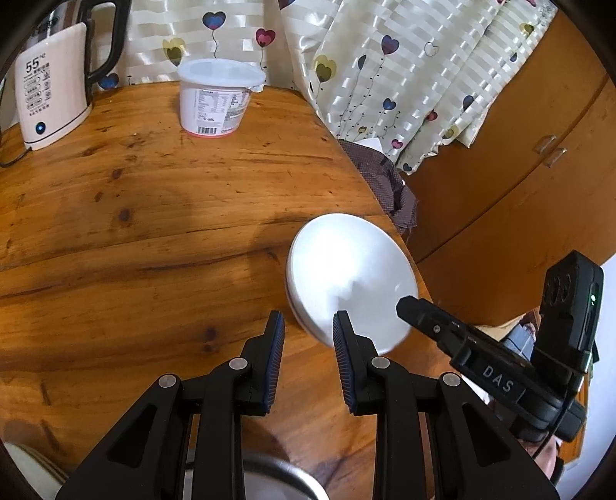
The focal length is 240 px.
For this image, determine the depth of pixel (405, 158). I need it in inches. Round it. Approximately 31 inches.
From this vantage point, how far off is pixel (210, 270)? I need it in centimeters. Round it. Approximately 19 centimeters.
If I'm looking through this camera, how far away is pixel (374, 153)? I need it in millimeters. Approximately 635 millimeters.
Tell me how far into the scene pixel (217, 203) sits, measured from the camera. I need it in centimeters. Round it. Approximately 22 centimeters.
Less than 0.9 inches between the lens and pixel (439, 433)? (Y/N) N.
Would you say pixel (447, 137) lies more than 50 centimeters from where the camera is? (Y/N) Y.
